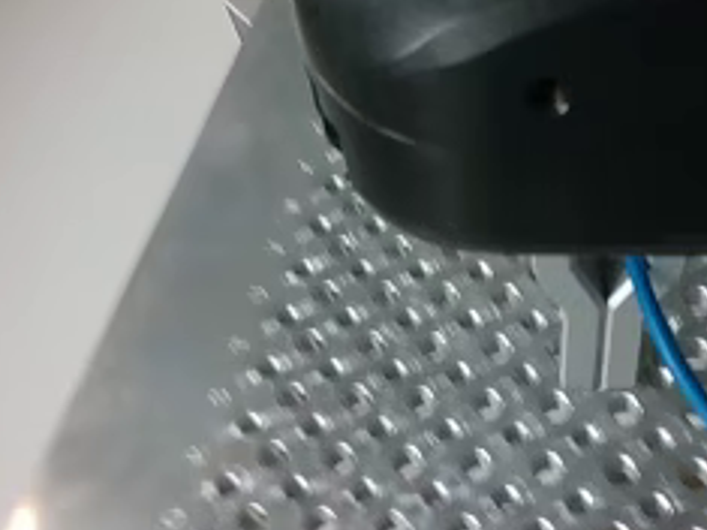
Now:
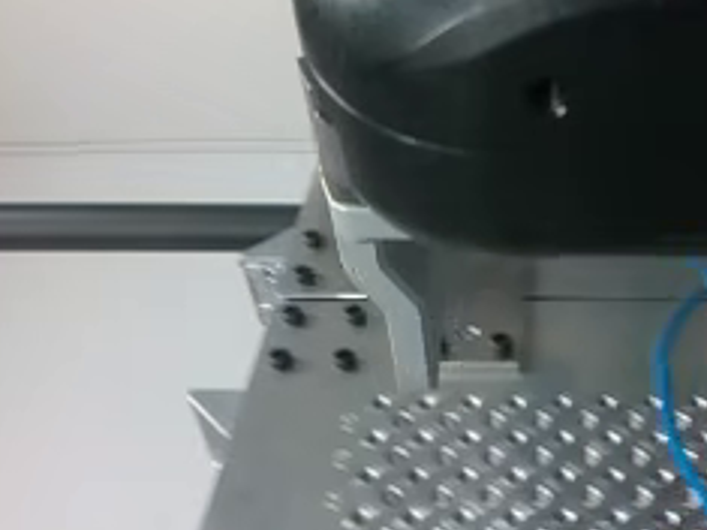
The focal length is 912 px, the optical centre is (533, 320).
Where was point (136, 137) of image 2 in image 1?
out of view
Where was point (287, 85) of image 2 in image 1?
out of view
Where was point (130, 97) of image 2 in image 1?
out of view
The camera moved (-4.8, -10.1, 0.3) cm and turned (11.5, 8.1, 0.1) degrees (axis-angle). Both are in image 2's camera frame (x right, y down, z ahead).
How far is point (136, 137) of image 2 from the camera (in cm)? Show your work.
Match in image 1: out of view, so can't triangulate
Depth ≈ 177.8 cm
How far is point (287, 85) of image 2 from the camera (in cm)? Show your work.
Match in image 1: out of view, so can't triangulate
Depth ≈ 170.6 cm
